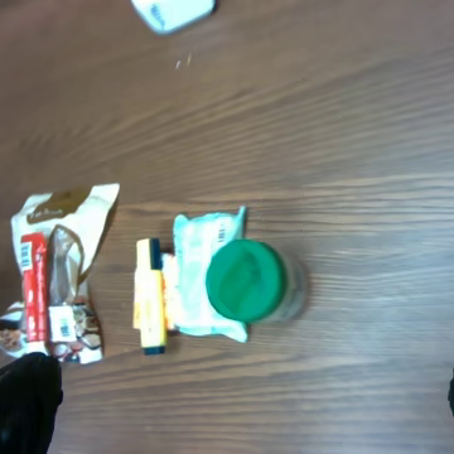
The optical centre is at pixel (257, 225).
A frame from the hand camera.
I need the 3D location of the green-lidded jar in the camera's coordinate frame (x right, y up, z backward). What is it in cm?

(-0.1, -4.1, -31.8)

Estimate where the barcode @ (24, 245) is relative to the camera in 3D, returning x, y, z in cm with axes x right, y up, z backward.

(-27.4, -2.3, -47.9)

